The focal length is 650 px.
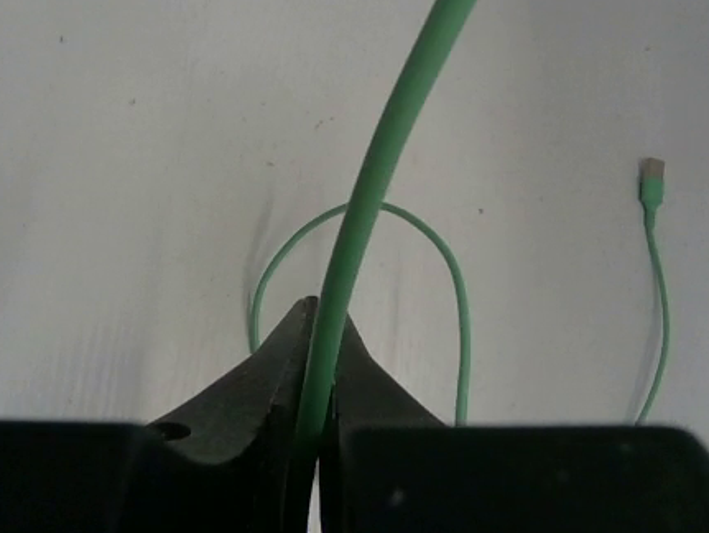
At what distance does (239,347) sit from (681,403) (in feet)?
0.879

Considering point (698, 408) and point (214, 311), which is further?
point (698, 408)

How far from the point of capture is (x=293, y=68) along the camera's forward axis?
31.1cm

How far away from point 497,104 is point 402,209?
9.3cm

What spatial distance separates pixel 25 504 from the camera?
0.031 m

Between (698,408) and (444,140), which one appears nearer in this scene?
(444,140)

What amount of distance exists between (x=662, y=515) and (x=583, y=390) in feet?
1.133

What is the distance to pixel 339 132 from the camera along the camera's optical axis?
317mm

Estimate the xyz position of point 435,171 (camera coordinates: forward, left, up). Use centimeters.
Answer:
(33.6, -4.2, 5.0)

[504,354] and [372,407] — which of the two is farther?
[504,354]

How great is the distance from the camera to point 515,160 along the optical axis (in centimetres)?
36.0

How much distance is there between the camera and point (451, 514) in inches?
1.23

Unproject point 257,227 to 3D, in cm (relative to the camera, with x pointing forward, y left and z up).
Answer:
(29.1, 4.4, 1.8)

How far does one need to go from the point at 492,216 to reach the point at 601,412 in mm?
123

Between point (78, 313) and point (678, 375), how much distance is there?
0.333 m

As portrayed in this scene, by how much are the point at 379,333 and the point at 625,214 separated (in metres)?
0.183

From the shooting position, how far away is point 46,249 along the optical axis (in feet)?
0.830

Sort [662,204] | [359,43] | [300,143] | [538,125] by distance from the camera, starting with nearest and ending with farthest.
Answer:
1. [300,143]
2. [359,43]
3. [538,125]
4. [662,204]

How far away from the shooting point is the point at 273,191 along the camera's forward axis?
297mm

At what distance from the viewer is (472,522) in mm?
31

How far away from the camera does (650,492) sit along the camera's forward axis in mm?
32

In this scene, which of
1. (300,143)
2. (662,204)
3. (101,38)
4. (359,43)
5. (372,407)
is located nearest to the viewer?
(372,407)

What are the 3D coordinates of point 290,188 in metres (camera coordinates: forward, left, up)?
(0.301, 0.030, 0.037)
